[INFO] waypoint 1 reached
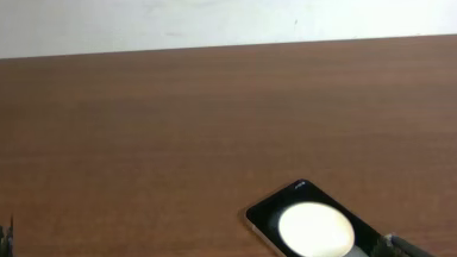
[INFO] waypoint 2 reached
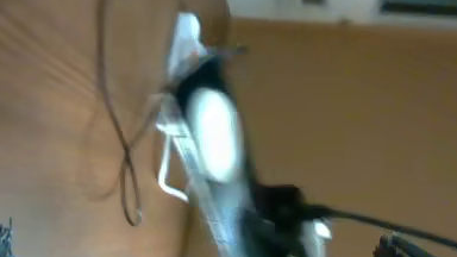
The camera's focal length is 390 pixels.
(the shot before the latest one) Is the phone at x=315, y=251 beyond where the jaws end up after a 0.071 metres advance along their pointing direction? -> yes
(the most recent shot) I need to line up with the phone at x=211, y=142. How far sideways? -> right by 0.007 metres
